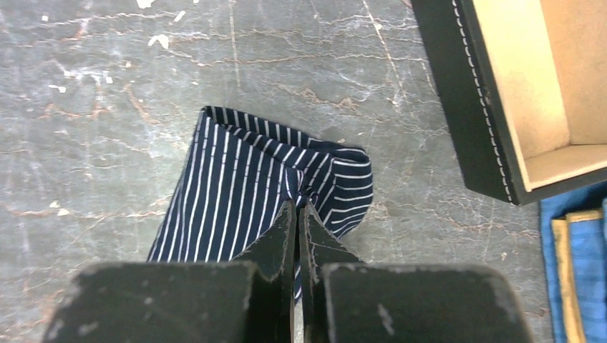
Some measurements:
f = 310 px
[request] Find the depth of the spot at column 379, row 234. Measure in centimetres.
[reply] 18.9 centimetres
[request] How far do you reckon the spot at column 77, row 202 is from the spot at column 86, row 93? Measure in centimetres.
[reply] 7.0 centimetres
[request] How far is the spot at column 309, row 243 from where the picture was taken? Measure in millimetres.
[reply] 92 millimetres
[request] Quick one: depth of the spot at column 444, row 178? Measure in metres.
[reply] 0.183 metres
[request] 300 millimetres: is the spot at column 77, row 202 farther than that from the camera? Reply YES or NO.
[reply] NO
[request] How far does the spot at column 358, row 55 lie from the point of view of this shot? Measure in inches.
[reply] 7.1 inches
